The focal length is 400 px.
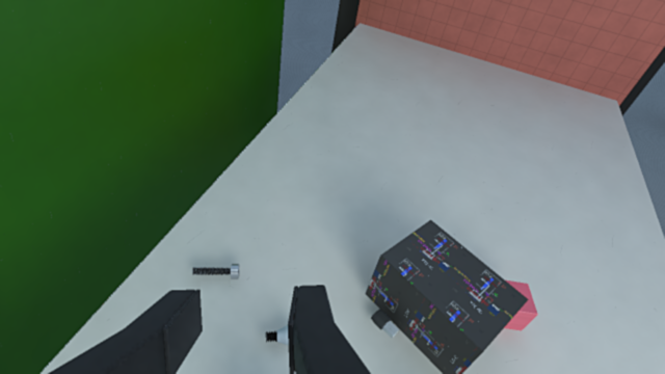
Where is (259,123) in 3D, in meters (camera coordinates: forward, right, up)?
(1.340, -0.245, 0.214)

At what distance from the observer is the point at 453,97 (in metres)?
0.913

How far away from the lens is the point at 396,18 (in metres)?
1.094

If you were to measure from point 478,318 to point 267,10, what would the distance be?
3.260 feet

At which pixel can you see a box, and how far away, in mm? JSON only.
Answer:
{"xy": [443, 297], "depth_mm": 423}

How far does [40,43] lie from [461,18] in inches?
36.10

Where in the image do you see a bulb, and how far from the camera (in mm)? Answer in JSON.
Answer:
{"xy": [278, 336], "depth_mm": 436}

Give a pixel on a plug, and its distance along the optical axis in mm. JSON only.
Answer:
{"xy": [383, 322], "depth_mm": 470}

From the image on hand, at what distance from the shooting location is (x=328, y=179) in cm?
65.3

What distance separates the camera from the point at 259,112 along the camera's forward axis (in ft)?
4.293

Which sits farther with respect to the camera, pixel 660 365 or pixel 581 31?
pixel 581 31

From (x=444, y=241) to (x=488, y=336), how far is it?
11.8 centimetres

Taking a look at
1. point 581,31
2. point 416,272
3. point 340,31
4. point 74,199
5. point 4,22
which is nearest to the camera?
point 416,272

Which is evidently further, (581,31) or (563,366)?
(581,31)

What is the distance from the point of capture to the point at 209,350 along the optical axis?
1.412 feet

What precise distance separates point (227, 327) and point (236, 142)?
84.4cm

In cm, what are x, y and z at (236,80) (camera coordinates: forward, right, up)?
(108.2, -26.0, 28.8)

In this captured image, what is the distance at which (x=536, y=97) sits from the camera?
976 millimetres

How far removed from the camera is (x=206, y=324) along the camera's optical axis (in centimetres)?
45.0

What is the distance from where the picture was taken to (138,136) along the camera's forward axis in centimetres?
78.3

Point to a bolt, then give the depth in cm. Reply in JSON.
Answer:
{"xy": [220, 271], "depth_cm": 48.8}
